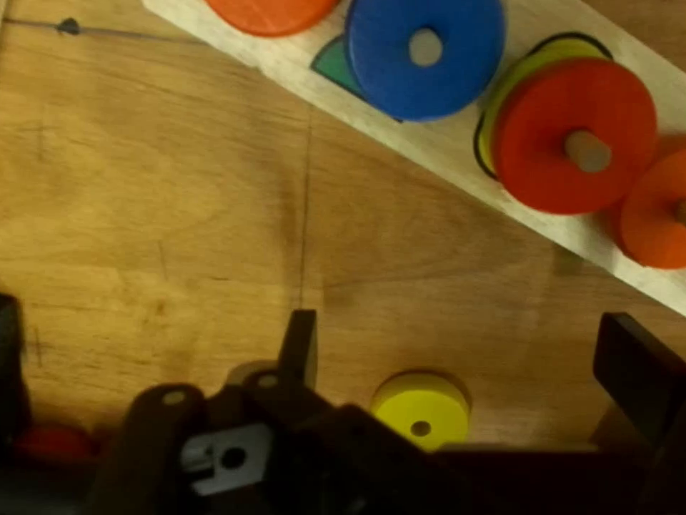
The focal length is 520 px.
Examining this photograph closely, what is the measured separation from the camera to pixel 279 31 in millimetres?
127

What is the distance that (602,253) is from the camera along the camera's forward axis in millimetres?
153

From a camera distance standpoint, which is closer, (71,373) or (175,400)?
(175,400)

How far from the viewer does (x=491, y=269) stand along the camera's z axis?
17.2cm

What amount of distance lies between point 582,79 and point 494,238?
0.06 m

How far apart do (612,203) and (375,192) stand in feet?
0.22

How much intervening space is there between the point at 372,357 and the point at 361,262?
0.04 meters

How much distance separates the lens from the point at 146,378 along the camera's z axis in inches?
7.99

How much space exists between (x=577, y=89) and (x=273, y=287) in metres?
0.11

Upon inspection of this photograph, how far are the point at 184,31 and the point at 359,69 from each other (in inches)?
2.18

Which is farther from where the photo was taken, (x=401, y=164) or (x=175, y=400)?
(x=401, y=164)

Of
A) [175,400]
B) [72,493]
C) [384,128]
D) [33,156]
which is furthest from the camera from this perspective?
[72,493]

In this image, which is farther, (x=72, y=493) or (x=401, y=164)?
(x=72, y=493)

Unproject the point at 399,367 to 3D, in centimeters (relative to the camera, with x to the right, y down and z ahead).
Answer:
(2.1, 4.1, 19.3)

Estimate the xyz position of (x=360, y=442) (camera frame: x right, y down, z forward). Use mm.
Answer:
(3, 31, 88)

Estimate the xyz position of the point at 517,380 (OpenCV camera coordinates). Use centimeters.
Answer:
(6.5, 4.6, 19.2)

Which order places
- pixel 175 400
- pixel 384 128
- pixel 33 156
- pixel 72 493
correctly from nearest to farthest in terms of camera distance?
pixel 175 400, pixel 384 128, pixel 33 156, pixel 72 493

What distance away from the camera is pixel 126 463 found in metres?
0.09

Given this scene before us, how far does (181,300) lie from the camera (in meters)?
0.19

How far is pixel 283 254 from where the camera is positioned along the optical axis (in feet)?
0.57

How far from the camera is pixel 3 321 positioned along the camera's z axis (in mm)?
186

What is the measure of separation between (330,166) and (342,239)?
0.03 metres

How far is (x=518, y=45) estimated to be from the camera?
0.435 feet
